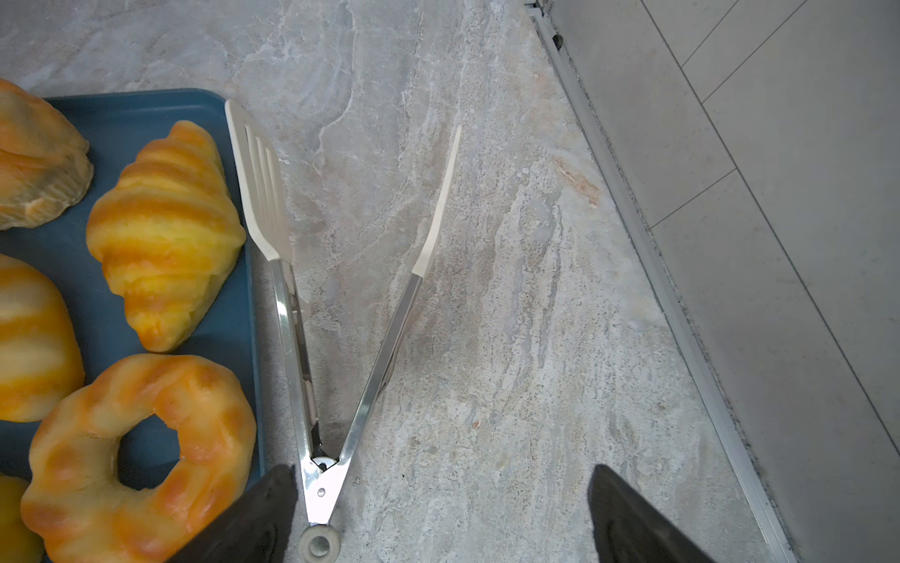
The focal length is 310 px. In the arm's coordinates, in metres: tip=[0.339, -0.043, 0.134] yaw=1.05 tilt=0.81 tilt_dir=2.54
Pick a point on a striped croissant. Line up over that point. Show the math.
Striped croissant: pixel (165, 229)
Going straight down, the gripper lands at: (414, 452)
Offset right in the picture: about -0.145 m
Offset up in the picture: about 0.115 m
Picture right, in the arm's axes = (cos(yaw), sin(yaw)) = (cos(1.05), sin(1.05)) = (0.498, 0.867)
Picture up, in the arm's axes = (-sin(yaw), cos(yaw)) = (-0.867, 0.498)
Move = offset right * picture right + offset up * picture up = -0.145 * (0.498, 0.867) + 0.115 * (-0.867, 0.498) = (-0.172, -0.068) m
New position = tip + move = (0.339, -0.043) + (-0.172, -0.068) = (0.167, -0.111) m
Distance to move = sqrt((-0.172)^2 + (-0.068)^2) = 0.185 m
Lined up before moving (within 0.02 m)? 0.185 >= 0.02, so no
